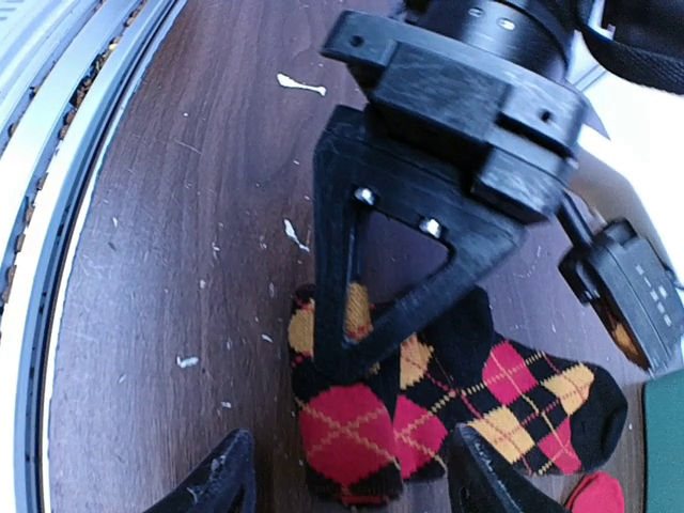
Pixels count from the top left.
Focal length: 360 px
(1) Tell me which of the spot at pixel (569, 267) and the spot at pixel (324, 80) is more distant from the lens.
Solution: The spot at pixel (324, 80) is more distant.
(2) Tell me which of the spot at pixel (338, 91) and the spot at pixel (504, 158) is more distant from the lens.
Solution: The spot at pixel (338, 91) is more distant.
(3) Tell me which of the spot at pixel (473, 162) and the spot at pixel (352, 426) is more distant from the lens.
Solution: The spot at pixel (352, 426) is more distant.
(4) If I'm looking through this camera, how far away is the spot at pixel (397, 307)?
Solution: I'd say 11.2 cm.
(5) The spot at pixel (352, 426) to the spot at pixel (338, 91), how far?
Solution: 20.0 cm or so.
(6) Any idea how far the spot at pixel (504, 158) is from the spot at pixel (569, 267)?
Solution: The distance is about 6.1 cm.
